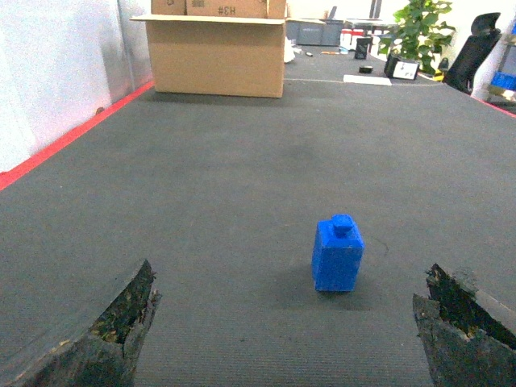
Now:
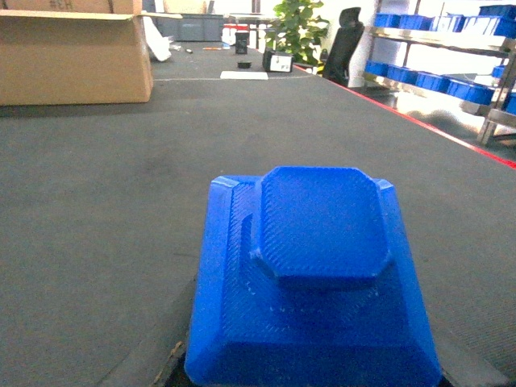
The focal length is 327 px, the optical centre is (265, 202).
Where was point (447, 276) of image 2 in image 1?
out of view
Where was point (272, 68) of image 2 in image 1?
[395, 74]
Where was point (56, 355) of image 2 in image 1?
[249, 278]
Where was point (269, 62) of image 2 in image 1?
[393, 68]
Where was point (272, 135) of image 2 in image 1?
[402, 138]
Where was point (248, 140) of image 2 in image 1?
[379, 140]
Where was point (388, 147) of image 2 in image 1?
out of view
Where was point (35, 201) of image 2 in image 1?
[208, 167]
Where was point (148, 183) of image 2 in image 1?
[295, 165]
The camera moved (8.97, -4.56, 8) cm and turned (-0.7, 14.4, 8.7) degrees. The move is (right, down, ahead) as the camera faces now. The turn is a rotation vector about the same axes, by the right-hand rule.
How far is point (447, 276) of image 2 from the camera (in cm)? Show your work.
In image 1: out of view, so can't triangulate
Depth by eye ~ 40.6 cm
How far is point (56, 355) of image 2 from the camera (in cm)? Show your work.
In image 1: (249, 278)
Lens distortion: small
With the camera's turn undone = (249, 278) rotated by (0.7, -14.4, -8.7) degrees = (176, 285)
Disparity in x = 176 - 56 = 120 px
Pixels from centre = 176 - 265 = -89 px
Depth = (focal length * move right - pixels from centre * move ahead) / disparity = (327 * 8.97 - (-89) * 8) / 120 = (2933.19 - (-712)) / 120 = 3645.19 / 120 = 30.4 cm
